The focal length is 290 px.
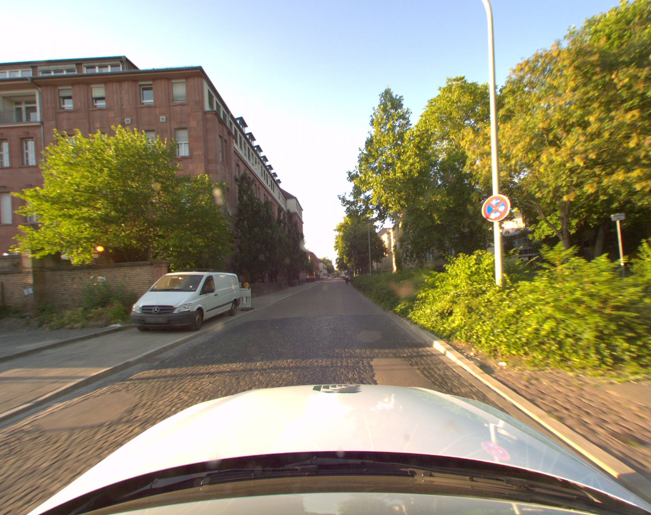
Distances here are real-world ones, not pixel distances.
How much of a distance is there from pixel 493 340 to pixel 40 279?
15.9 meters

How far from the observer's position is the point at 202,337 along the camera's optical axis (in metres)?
9.05

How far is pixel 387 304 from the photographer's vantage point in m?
12.2

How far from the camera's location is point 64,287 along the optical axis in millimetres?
11909

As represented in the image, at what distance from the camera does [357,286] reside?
31429 mm

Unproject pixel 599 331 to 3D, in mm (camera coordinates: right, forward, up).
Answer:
(4052, 4136, -1073)

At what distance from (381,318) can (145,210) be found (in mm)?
10148

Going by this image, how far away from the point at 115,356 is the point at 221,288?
15.7 feet

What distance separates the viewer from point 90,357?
656 centimetres

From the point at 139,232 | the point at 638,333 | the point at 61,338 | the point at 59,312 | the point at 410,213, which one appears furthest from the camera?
the point at 410,213

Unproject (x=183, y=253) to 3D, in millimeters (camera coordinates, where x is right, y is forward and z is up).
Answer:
(-5918, 12368, 166)

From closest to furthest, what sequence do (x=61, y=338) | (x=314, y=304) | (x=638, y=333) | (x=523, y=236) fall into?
(x=638, y=333) → (x=61, y=338) → (x=314, y=304) → (x=523, y=236)

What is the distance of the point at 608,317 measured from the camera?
13.8ft

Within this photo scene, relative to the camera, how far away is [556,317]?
4552 millimetres

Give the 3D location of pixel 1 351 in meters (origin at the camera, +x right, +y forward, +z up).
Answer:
(-8.75, 7.96, -2.51)

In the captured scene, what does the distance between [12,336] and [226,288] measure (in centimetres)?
732

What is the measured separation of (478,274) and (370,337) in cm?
414

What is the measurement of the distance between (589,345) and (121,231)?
16.7 meters

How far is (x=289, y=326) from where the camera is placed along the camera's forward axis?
987 centimetres

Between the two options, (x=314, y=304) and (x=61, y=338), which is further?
(x=314, y=304)

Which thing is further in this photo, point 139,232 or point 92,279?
point 139,232

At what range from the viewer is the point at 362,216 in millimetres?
23130

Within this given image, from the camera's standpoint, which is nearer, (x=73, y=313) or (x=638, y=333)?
(x=638, y=333)
